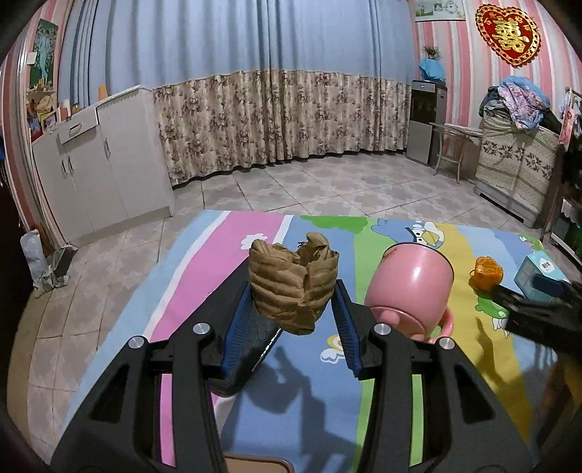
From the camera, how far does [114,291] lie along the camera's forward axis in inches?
32.99

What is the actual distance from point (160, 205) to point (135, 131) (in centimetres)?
54.9

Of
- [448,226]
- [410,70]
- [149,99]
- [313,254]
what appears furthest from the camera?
[410,70]

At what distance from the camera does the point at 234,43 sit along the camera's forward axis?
1380 millimetres

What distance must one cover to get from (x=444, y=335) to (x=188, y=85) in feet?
6.917

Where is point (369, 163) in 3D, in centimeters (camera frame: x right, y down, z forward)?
(81.7, -71.0, 217.2)

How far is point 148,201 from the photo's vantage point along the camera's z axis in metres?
1.294

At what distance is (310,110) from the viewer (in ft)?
6.609

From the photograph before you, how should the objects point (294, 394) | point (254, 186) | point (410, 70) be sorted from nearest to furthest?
point (294, 394)
point (254, 186)
point (410, 70)

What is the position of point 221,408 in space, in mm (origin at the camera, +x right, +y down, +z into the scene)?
(-53, 134, 125)

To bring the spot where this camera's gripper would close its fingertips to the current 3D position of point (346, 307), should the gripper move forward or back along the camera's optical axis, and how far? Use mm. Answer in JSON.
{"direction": "back", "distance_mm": 42}

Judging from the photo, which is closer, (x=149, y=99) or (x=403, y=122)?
(x=149, y=99)

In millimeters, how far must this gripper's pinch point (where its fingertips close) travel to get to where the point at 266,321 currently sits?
74

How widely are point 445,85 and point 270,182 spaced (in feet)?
7.752

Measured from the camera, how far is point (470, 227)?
0.310 meters

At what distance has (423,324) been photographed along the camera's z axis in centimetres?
13.6

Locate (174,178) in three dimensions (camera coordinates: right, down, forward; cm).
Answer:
(-104.5, -47.2, 177.7)

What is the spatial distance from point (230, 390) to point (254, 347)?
4.3 cm

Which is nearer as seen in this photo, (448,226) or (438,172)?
(448,226)

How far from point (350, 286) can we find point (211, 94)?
1972 millimetres

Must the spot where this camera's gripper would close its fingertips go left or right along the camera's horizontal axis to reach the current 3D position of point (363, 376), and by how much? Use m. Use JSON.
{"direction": "right", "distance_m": 0.024}

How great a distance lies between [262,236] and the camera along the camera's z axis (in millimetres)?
314

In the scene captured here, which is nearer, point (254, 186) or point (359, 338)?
point (359, 338)

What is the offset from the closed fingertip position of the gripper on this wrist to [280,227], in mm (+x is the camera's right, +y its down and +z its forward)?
(-15, -41, 201)

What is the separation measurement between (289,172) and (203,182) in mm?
797

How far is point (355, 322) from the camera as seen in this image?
7.7 centimetres

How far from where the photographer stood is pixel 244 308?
0.094 metres
